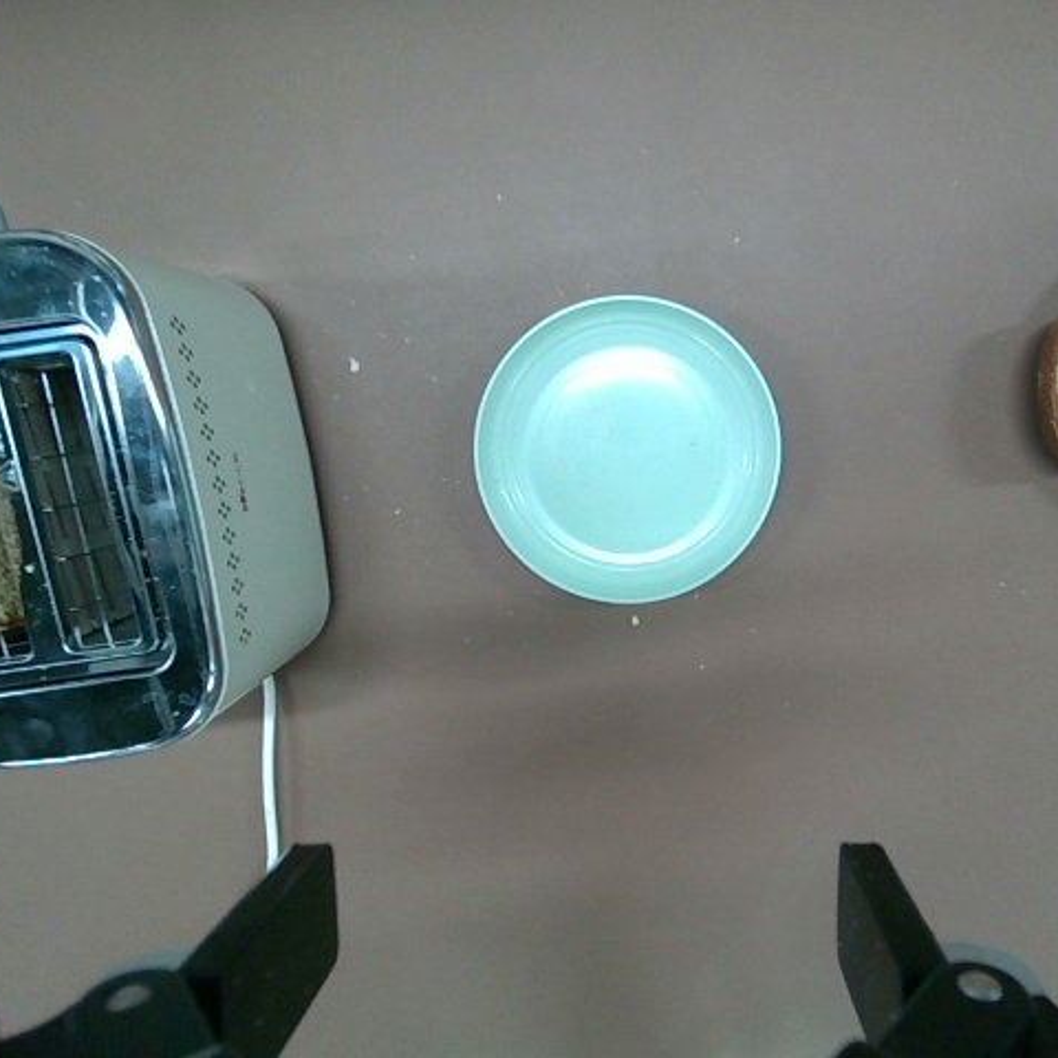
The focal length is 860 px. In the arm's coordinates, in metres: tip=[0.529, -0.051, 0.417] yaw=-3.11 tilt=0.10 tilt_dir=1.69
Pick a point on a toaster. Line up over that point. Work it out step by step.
Toaster: at (124, 386)
Going straight down, the gripper lands at: (622, 514)
Gap right in the image ≈ -0.222 m
Gap up in the image ≈ 0.090 m
Image right, in the arm's axes = (cos(yaw), sin(yaw)) = (cos(-3.11), sin(-3.11)) = (-1.000, -0.032)
Image up, in the arm's axes = (-sin(yaw), cos(yaw)) = (0.032, -1.000)
Move = gap right · image right + gap up · image up = -0.222 · (-1.000, -0.032) + 0.090 · (0.032, -1.000) = (0.225, -0.083) m
Target = tip + move = (0.529, -0.051) + (0.225, -0.083) = (0.754, -0.134) m
Distance to move = √(0.225² + (-0.083)²) = 0.240 m
Lined up before the move (within 0.02 m)? 0.240 ≥ 0.02, so no
